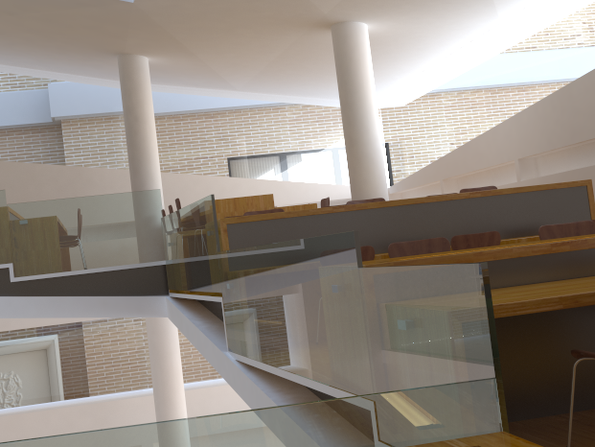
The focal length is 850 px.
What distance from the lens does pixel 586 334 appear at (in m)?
4.06

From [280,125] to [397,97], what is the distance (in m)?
1.97

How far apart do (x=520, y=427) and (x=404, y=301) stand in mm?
897

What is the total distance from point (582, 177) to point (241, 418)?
694 cm

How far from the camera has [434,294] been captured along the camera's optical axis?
317 centimetres

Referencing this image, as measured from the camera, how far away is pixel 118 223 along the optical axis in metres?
8.90

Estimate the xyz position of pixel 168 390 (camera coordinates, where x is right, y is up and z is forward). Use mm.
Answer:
(-1757, -2269, 11475)

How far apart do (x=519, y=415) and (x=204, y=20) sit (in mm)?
6996

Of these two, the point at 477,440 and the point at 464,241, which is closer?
the point at 477,440

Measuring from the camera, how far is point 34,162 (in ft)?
43.5

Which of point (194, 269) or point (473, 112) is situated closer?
point (194, 269)

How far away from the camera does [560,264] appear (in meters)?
4.11

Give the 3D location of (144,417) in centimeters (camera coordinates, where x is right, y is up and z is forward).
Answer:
(-240, -303, 1320)

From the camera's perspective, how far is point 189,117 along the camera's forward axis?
13886mm

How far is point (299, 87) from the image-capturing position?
13548 mm

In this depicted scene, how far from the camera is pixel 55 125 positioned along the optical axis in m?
13.4

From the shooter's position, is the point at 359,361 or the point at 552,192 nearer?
the point at 359,361

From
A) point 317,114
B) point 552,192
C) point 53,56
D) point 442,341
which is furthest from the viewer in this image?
point 317,114

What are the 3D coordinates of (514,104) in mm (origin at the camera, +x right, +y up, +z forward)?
(2550, 1412, 10226)

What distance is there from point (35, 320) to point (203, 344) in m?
6.52

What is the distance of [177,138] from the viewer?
13.8 m

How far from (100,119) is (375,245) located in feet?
25.9

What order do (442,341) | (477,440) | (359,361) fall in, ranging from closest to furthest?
(477,440)
(442,341)
(359,361)
